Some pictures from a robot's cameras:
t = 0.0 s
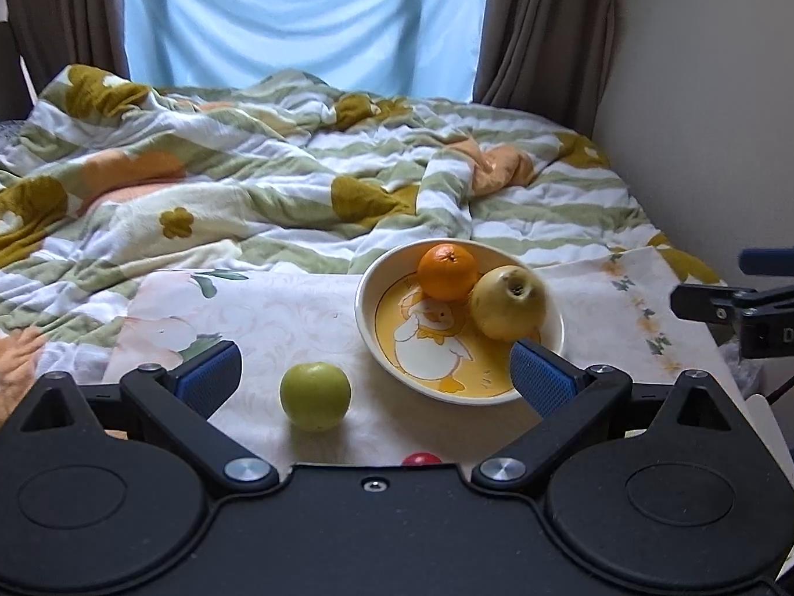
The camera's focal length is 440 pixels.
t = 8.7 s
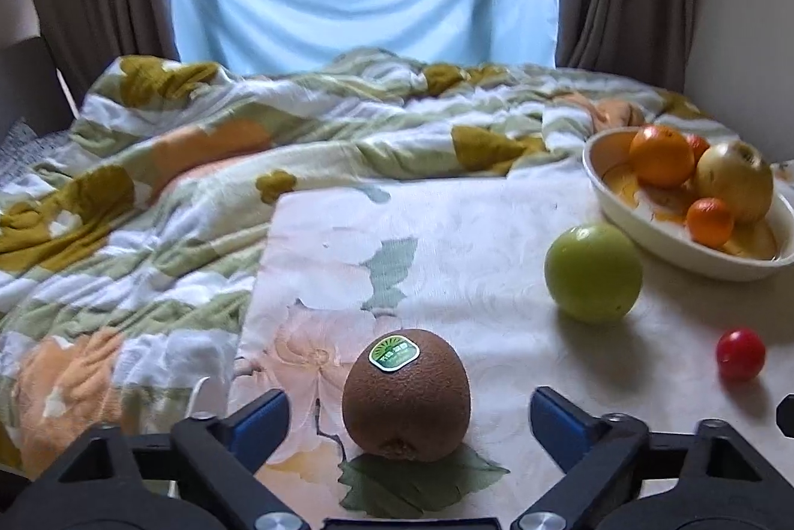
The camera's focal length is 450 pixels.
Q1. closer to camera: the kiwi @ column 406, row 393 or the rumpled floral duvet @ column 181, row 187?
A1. kiwi

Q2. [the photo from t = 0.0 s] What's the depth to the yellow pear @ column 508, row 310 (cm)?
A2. 35.9

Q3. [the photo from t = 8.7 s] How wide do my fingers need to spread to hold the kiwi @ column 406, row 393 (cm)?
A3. 5.1

